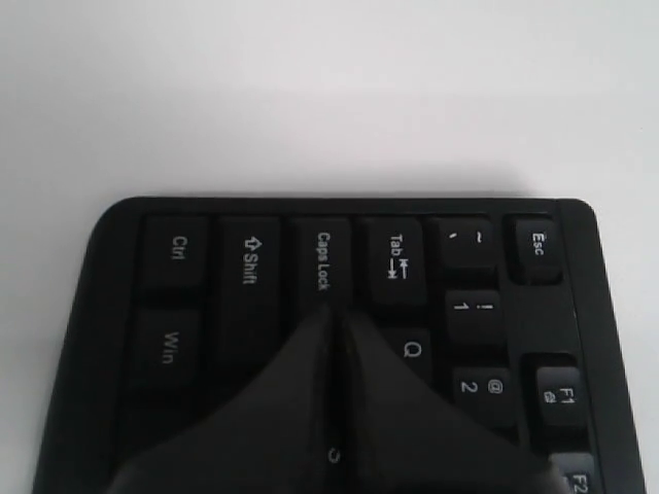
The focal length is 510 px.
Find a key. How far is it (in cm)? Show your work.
Pixel: (248, 277)
Edges: (248, 364), (250, 217)
Span in the image = sqrt((250 - 248)**2 + (364 - 217)**2) = 147 px
Physical span ~ 3.8 cm
Distance = focal length * physical span / span in the image = 510 * 3.8 / 147 = 13.2 cm
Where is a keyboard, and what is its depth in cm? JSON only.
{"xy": [484, 292], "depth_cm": 13.1}
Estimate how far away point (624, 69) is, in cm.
18.3
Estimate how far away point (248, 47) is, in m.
0.173
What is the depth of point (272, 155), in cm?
16.1
